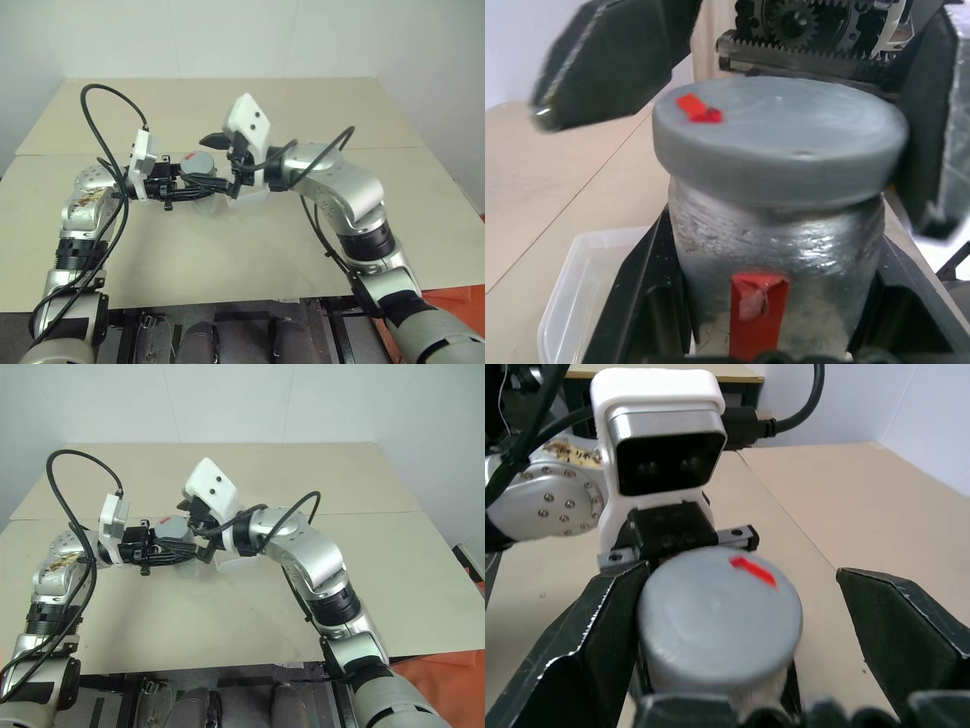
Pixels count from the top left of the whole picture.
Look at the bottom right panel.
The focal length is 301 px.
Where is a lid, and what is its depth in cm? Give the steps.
Position in the image: (719, 617)
Edges: (640, 628), (801, 609)
Size in pixels = √((801 - 640)² + (628 - 609)²) = 162 px
Real size ≈ 4.6 cm
Distance from the camera = focal length · real size / size in pixels = 301 · 4.6 / 162 = 8.5 cm
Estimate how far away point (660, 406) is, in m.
0.104
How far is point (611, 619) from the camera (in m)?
0.068
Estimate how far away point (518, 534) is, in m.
0.191
